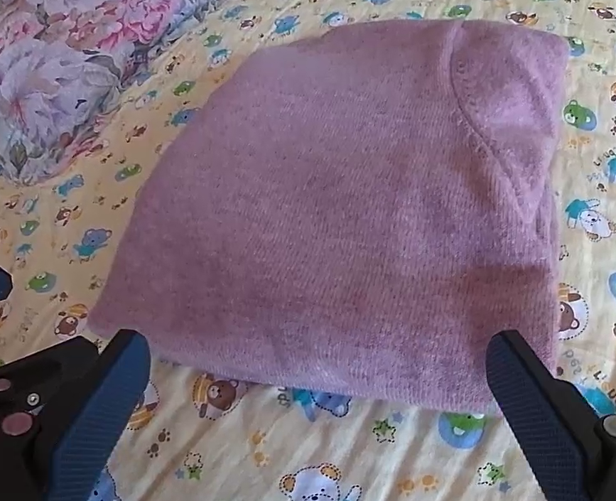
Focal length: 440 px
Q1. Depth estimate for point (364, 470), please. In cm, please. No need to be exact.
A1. 18 cm

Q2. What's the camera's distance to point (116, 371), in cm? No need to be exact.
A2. 9 cm

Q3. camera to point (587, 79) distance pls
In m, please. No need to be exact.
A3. 0.28 m

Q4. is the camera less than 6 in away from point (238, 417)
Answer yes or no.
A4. no

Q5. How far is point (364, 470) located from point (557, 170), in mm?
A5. 222 mm

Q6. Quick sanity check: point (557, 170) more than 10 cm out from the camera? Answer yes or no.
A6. yes

